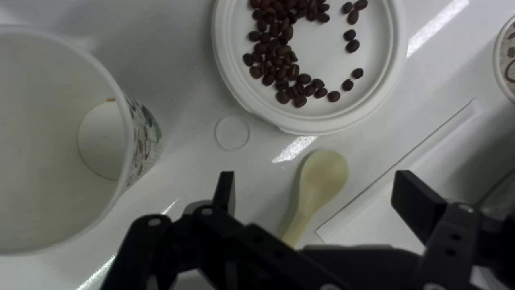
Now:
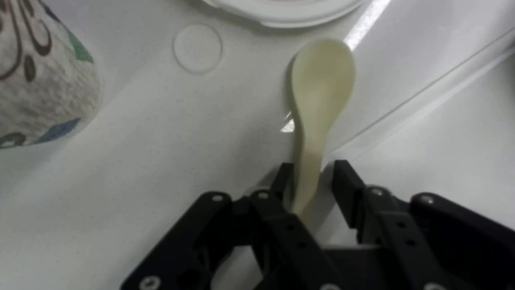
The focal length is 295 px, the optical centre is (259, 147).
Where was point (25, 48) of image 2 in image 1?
[143, 166]
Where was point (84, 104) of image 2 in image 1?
[151, 168]
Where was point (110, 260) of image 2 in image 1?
hidden
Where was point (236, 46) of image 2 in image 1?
[259, 136]
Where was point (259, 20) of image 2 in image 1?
[278, 126]
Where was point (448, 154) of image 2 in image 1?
[396, 239]
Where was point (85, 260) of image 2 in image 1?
hidden
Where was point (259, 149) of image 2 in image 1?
[260, 211]
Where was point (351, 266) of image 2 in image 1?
on the gripper
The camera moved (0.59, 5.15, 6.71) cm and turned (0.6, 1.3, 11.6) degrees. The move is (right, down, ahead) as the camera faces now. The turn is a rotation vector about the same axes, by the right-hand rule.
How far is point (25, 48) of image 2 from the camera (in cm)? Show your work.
Same point in image 1: (143, 166)
Lens distortion: small
Without the rotation = (143, 166) rotated by (-0.6, -1.3, -11.6) degrees = (142, 193)
Shift in y = 193 - 48 = 145 px
Pixels from centre = 193 - 147 = 46 px
Depth = (focal length * move down - pixels from centre * move ahead) / shift = (295 * 5.15 - 46 * 6.71) / 145 = (1519.25 - 308.66) / 145 = 1210.59 / 145 = 8.3 cm
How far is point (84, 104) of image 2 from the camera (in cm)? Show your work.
Same point in image 1: (151, 168)
Lens distortion: small
Without the rotation = (151, 168) rotated by (-0.6, -1.3, -11.6) degrees = (150, 193)
Shift in y = 193 - 104 = 89 px
Pixels from centre = 193 - 147 = 46 px
Depth = (focal length * move down - pixels from centre * move ahead) / shift = (295 * 5.15 - 46 * 6.71) / 89 = (1519.25 - 308.66) / 89 = 1210.59 / 89 = 13.6 cm
